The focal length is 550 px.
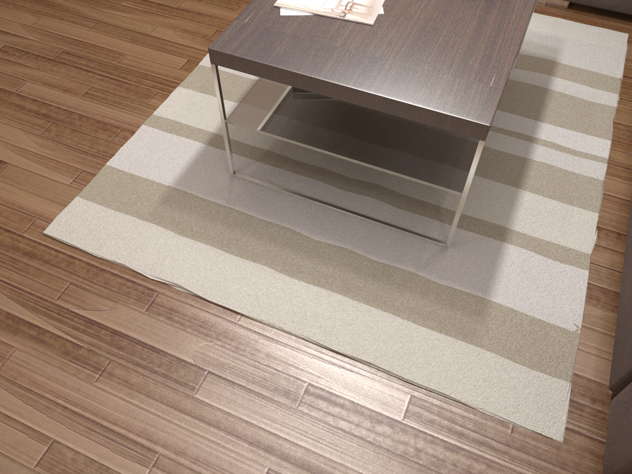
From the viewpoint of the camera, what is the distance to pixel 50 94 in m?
2.38

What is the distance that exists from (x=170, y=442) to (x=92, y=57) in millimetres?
1852

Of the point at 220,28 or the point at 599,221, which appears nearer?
the point at 599,221

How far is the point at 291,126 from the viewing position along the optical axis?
6.10ft

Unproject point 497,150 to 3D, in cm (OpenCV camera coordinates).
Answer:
(72, -34, 217)

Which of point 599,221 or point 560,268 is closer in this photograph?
point 560,268

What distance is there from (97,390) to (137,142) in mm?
1023

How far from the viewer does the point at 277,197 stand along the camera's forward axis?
202 cm

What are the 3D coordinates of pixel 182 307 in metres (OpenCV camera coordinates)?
(-0.43, 0.22, 1.75)

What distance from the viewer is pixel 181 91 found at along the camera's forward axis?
2380 millimetres

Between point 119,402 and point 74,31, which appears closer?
point 119,402

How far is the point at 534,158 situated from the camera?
2.14m

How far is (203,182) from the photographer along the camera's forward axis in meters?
2.06

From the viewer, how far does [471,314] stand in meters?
1.73

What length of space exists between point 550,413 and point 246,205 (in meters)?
1.19

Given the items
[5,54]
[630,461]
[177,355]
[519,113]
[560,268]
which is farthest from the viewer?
[5,54]

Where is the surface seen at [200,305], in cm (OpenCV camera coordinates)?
(-37, 22, 175)

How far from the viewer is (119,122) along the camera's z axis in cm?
227

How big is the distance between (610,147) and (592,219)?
407 mm

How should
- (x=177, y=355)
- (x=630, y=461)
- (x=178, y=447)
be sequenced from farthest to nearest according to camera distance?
1. (x=177, y=355)
2. (x=178, y=447)
3. (x=630, y=461)

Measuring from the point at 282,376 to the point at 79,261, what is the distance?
2.66 feet

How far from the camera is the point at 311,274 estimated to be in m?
1.82

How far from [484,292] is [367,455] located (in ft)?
2.13
